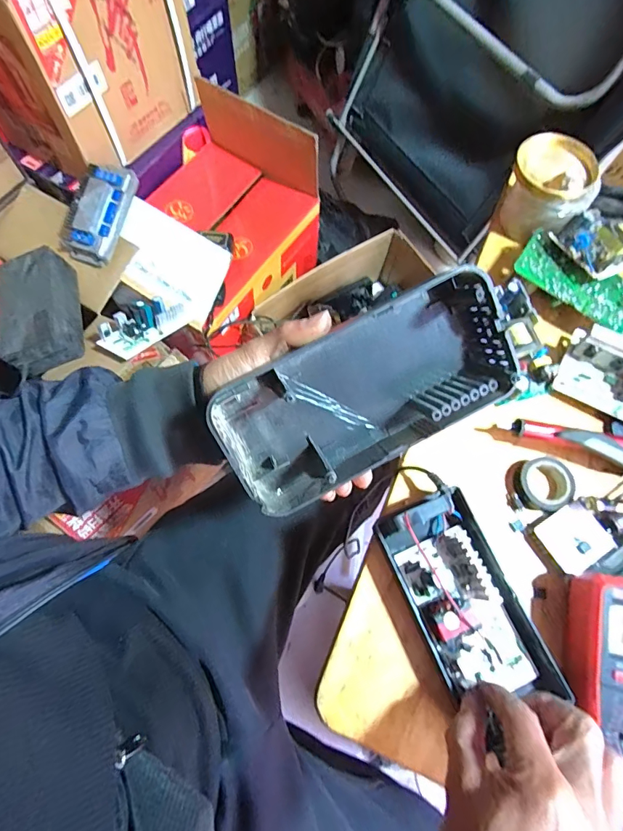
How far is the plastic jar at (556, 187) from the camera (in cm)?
48.6
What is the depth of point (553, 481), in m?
0.39
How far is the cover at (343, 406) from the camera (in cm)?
30.9
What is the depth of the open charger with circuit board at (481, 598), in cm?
34.7
